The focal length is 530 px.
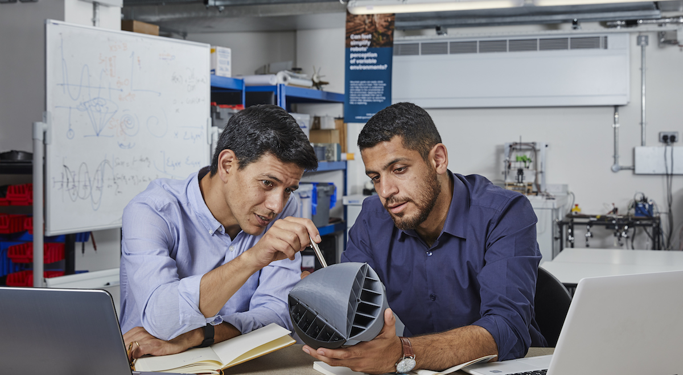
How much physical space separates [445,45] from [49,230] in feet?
13.1

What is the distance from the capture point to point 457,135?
18.0 feet

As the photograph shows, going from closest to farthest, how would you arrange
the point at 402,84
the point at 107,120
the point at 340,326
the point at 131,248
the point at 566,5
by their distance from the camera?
the point at 340,326, the point at 131,248, the point at 107,120, the point at 566,5, the point at 402,84

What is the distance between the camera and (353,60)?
15.0 feet

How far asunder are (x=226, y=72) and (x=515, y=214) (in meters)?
2.86

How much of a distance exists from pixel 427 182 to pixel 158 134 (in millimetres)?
2028

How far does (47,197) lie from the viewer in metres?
2.53

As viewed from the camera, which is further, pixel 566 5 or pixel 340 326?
pixel 566 5

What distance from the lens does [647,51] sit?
497cm

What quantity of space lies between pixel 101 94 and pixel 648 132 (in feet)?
15.6

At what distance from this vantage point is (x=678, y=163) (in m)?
4.92

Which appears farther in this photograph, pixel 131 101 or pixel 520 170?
pixel 520 170

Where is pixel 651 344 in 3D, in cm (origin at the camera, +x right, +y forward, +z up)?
(51, 87, -26)

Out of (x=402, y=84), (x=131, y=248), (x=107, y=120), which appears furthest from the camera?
(x=402, y=84)

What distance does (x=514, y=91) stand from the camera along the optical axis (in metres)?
5.11

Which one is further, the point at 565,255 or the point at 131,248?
the point at 565,255

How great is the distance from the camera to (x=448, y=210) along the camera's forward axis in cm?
152

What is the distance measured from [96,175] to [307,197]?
1.78 meters

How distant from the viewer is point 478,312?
1.52 meters

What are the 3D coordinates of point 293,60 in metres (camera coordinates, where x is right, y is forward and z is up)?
(-0.52, 5.73, 1.38)

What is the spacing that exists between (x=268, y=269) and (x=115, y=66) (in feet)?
6.07

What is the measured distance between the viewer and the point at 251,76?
4117 millimetres

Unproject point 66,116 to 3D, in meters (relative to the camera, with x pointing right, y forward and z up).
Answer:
(-1.36, 2.61, 0.35)
